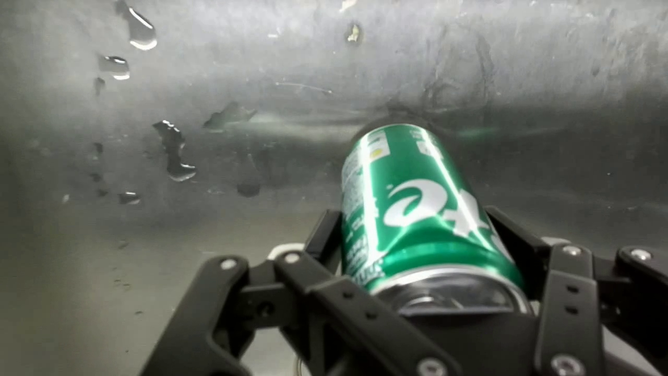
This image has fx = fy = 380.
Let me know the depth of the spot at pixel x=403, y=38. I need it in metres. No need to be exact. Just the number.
0.18
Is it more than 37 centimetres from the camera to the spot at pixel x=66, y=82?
No.
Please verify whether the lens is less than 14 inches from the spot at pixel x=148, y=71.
Yes.
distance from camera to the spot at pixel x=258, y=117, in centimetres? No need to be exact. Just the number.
19
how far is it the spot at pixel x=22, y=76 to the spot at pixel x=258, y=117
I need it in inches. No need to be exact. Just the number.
4
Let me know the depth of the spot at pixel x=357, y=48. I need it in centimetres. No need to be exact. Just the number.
18
